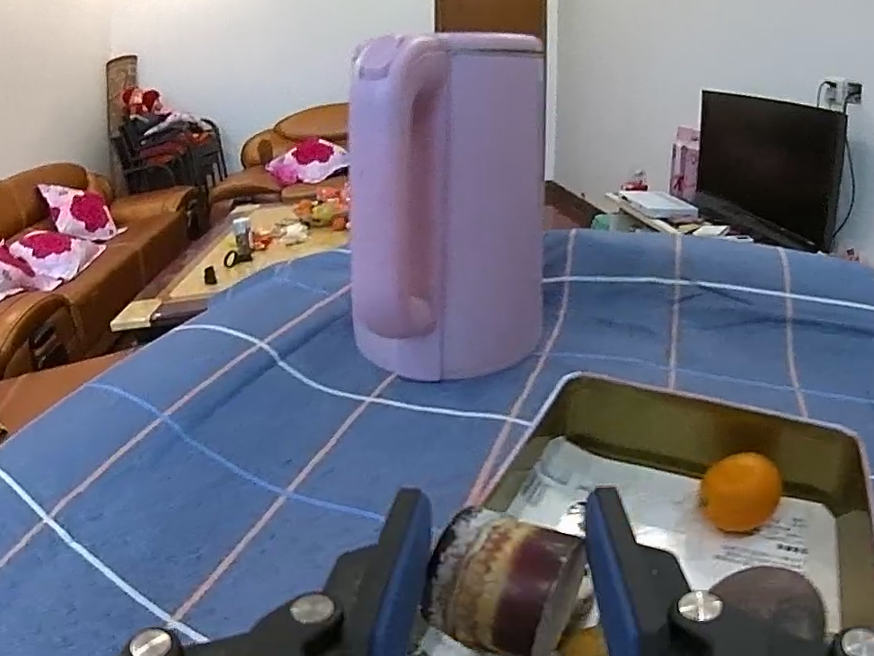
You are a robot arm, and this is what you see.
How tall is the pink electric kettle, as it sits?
Its top is 19.7cm up.

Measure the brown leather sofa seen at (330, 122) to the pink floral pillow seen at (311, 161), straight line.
I get 49.3cm.

